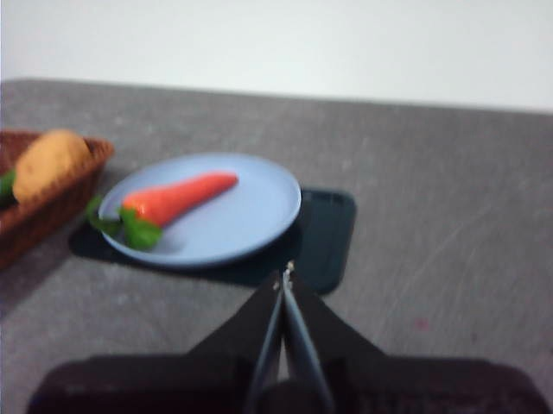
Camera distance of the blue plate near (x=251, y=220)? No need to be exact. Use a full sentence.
The estimated depth of the blue plate near (x=251, y=220) from the camera is 40 centimetres.

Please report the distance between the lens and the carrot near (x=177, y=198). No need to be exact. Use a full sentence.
Relative to the camera, the carrot near (x=177, y=198) sits at a depth of 39 centimetres.

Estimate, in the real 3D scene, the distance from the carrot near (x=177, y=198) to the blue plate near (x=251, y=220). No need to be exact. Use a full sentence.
The estimated distance from the blue plate near (x=251, y=220) to the carrot near (x=177, y=198) is 8 centimetres.

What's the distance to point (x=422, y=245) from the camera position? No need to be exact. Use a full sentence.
Measured from the camera, point (x=422, y=245) is 38 centimetres away.

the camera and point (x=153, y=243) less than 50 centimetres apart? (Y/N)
Y

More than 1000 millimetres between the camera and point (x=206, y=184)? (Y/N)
N

